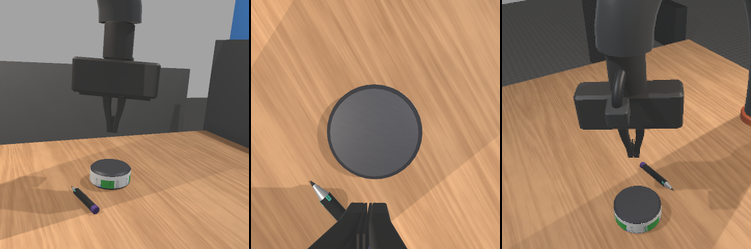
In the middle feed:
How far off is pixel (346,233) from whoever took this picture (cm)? About 8.7 cm from the camera.
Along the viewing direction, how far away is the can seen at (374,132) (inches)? I'd say 7.8 in.
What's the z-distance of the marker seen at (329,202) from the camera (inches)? I'd say 9.1 in.
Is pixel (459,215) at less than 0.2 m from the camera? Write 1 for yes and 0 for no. 0
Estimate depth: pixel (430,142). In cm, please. It's 23.1 cm away.
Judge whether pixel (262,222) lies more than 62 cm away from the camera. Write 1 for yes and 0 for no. 0
